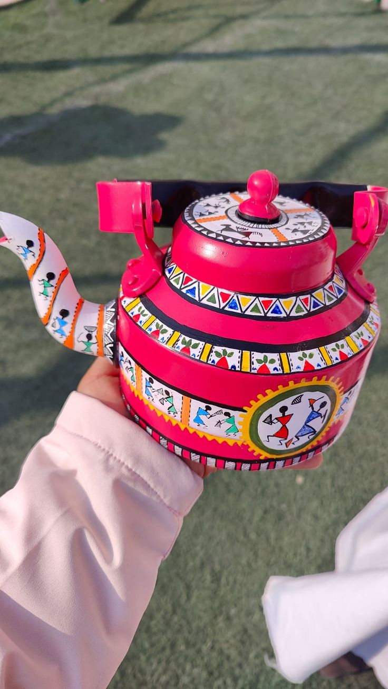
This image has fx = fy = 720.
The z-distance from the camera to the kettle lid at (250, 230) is 0.414 metres.
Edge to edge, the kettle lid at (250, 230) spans 0.094 metres.
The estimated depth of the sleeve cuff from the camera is 0.444 metres.
